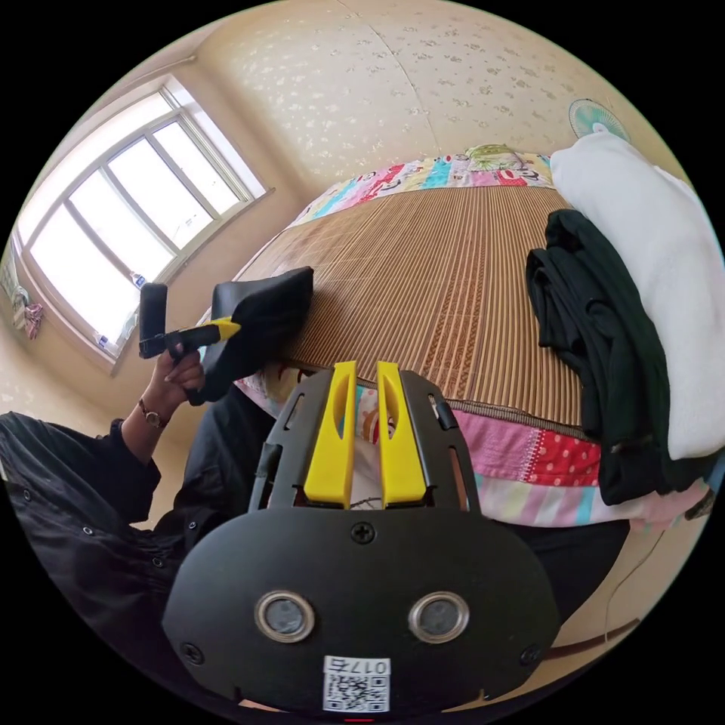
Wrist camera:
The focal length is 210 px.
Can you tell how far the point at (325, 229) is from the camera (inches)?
approx. 33.3 inches
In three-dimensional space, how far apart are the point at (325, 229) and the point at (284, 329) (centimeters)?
approx. 70.8 centimeters
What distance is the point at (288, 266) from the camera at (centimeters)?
approx. 77.1 centimeters
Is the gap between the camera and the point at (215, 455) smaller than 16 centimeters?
nope
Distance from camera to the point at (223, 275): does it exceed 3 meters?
nope
